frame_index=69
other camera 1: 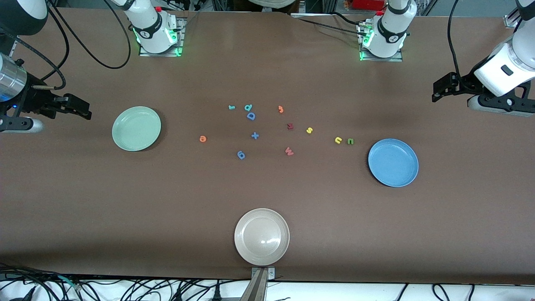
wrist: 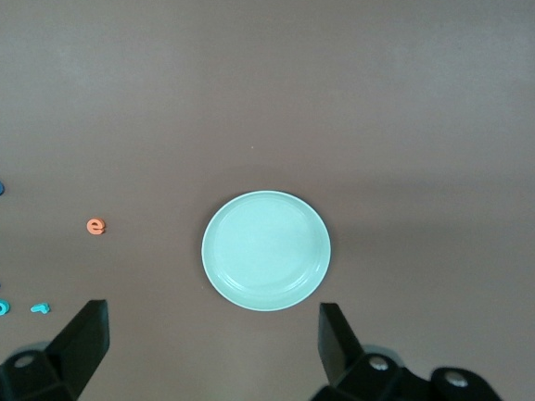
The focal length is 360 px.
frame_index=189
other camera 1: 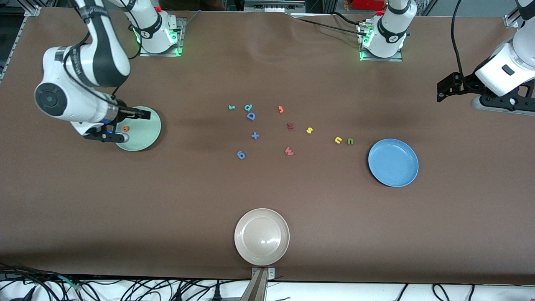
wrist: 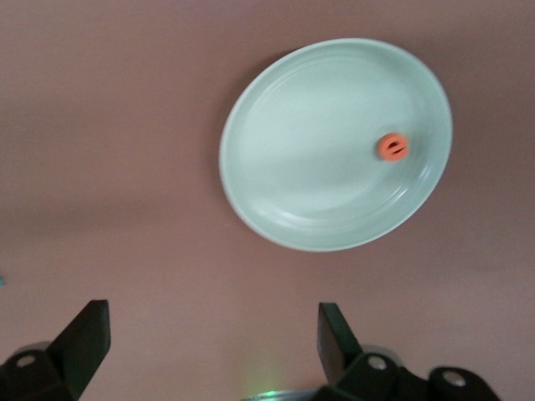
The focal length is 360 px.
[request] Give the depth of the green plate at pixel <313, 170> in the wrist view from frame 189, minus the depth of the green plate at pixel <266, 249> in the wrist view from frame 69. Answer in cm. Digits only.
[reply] -23.6
